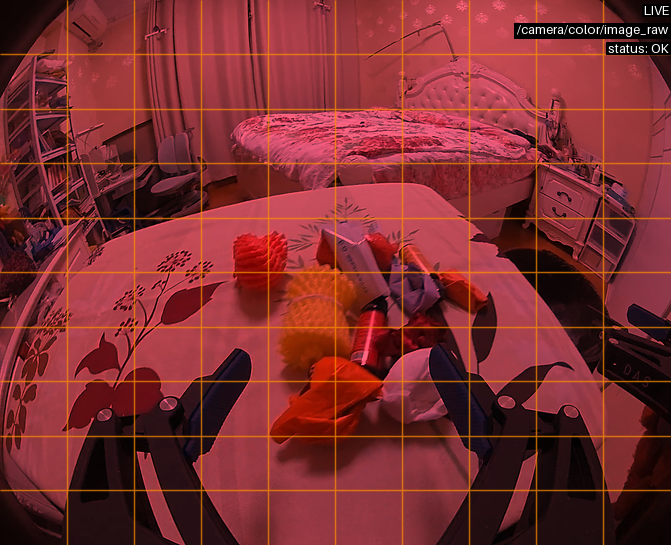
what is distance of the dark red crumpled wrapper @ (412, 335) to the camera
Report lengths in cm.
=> 17.7 cm or so.
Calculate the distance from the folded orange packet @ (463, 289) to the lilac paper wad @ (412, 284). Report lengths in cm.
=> 5.1 cm
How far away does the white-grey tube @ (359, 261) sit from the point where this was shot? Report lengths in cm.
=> Roughly 21.2 cm from the viewpoint.
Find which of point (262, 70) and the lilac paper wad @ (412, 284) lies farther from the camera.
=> Point (262, 70) lies farther out.
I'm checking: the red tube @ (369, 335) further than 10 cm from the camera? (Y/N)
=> Y.
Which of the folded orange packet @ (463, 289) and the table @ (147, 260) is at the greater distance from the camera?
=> The table is more distant.
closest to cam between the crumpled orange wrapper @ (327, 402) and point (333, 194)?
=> The crumpled orange wrapper @ (327, 402), I think.
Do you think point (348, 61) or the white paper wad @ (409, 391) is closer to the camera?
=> The nearer one is the white paper wad @ (409, 391).
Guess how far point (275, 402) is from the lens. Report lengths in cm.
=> Approximately 16.2 cm.
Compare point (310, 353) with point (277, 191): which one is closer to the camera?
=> Point (310, 353) is nearer.
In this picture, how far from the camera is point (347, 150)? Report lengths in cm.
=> Around 69.4 cm.
